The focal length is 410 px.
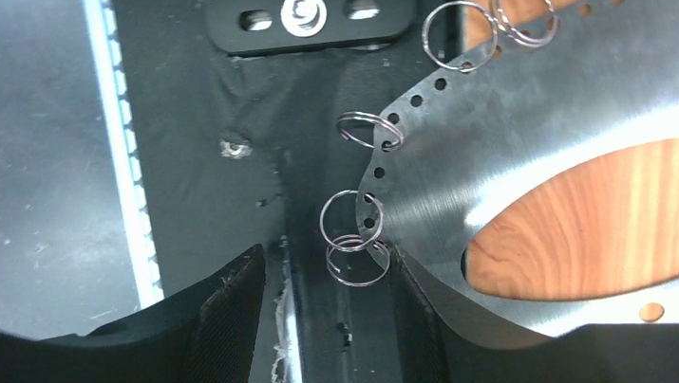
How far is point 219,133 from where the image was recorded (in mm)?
149

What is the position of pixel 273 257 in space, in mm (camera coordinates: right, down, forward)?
(-25, 25, 157)

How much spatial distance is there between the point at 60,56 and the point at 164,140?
51mm

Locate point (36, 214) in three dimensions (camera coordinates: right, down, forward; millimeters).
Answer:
(-126, 10, 170)

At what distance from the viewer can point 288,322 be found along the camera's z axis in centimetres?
16.2

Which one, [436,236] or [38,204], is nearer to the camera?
[436,236]

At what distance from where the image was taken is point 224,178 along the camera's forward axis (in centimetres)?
15.3

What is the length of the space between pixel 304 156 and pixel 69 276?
117 mm

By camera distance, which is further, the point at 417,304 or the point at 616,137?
the point at 616,137

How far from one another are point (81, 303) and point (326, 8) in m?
0.158

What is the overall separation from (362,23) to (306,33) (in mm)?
19

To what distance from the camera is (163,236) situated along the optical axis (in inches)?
6.38

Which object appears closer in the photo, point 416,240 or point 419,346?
point 419,346

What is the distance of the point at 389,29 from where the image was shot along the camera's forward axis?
132 mm

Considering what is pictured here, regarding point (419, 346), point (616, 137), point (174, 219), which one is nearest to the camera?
point (419, 346)

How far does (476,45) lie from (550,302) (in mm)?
95

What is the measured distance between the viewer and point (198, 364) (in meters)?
0.078

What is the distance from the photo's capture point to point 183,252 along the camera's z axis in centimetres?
16.2

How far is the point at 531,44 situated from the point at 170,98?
0.125m

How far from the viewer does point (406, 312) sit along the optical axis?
103 millimetres

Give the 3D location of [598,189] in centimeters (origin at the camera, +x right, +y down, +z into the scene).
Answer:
(8.8, -0.1, 13.8)

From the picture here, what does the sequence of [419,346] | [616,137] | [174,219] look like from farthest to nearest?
[174,219]
[616,137]
[419,346]

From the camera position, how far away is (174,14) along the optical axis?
0.143 metres
